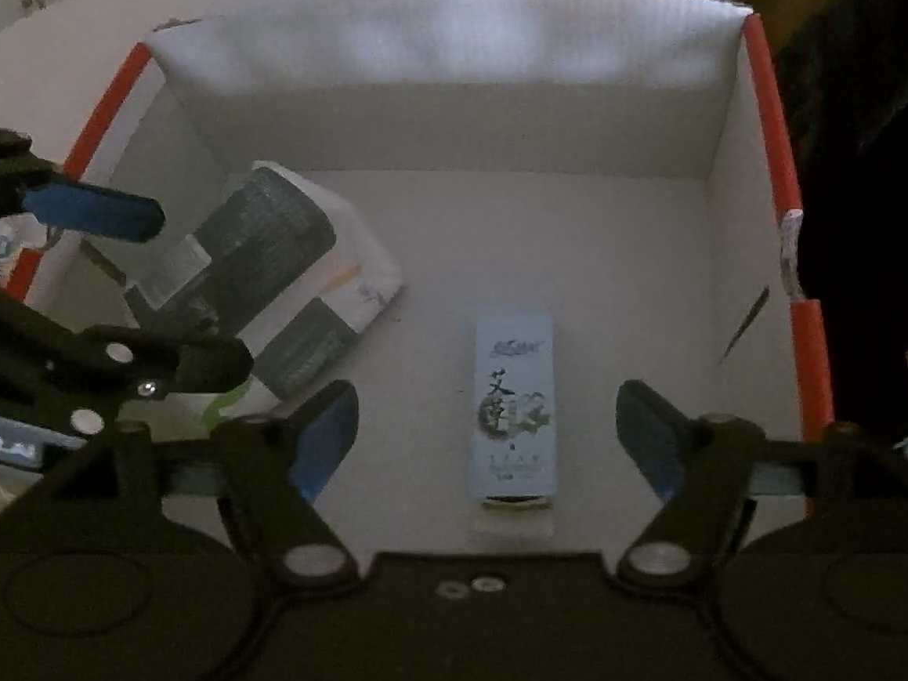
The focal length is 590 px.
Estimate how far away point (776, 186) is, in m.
0.159
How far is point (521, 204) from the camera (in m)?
0.285
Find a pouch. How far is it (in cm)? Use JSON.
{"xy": [283, 269], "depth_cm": 23.8}
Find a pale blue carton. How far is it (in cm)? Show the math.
Location: (512, 411)
Endpoints: (474, 409), (555, 409)
Size in the image = 555 − 474 = 81 px
True size ≈ 2.9 cm
Depth = focal length × true size ÷ size in the image = 590 × 2.9 ÷ 81 = 21.1 cm
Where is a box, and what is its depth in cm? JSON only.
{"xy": [777, 160], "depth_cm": 16.0}
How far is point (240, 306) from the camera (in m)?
0.226
